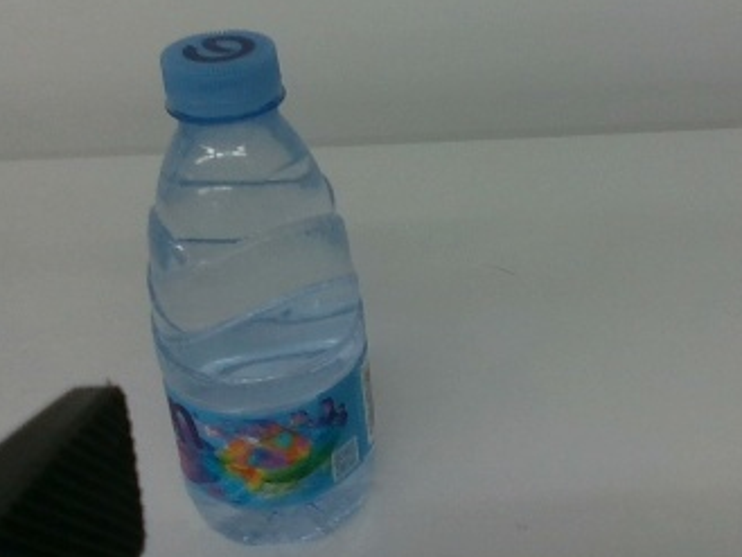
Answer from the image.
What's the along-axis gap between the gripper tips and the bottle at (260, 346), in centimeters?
15.9 cm.
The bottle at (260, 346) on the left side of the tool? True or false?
True.
